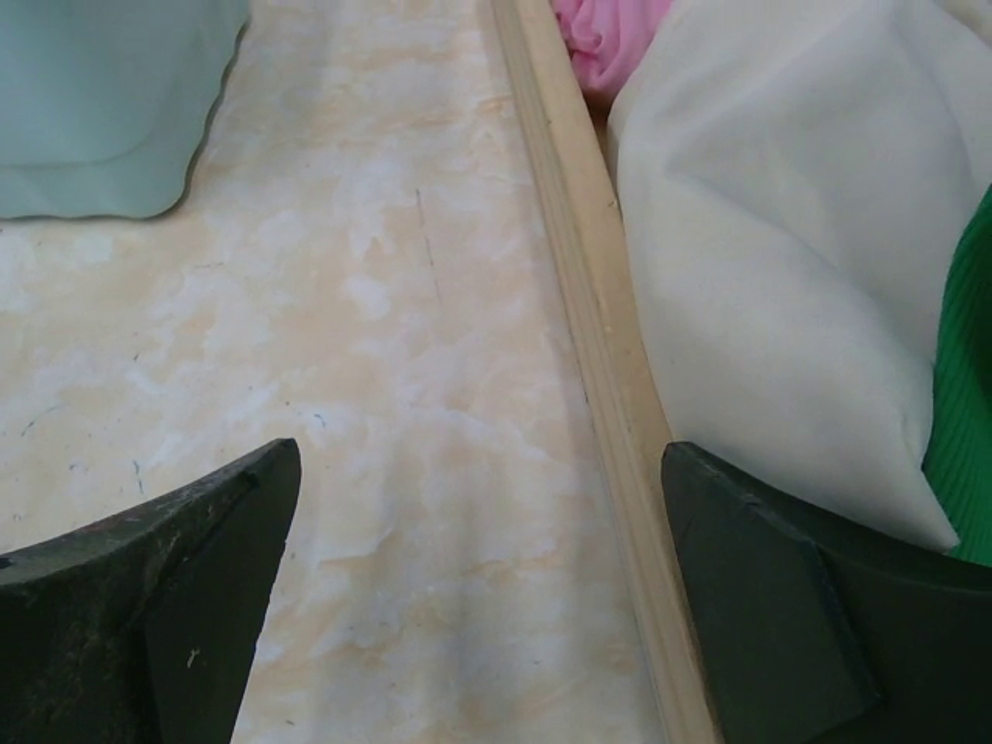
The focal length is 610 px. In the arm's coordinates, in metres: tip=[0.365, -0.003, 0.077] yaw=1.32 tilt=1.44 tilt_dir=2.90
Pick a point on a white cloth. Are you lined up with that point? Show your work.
White cloth: at (775, 233)
Where the gripper would land if lowered straight down: (490, 539)
Offset right in the picture ≈ 0.072 m
Offset up in the picture ≈ 0.045 m
Picture right, in the arm's axes = (cos(yaw), sin(yaw)) = (cos(1.32), sin(1.32)) = (0.248, 0.969)
Picture up, in the arm's axes = (-sin(yaw), cos(yaw)) = (-0.969, 0.248)
Move = offset right · picture right + offset up · picture up = 0.072 · (0.248, 0.969) + 0.045 · (-0.969, 0.248) = (-0.026, 0.081) m
New position = tip + move = (0.365, -0.003) + (-0.026, 0.081) = (0.339, 0.078) m
Distance to move = √((-0.026)² + 0.081²) = 0.085 m
Lined up (within 0.02 m)? 0.085 ≥ 0.02, so no
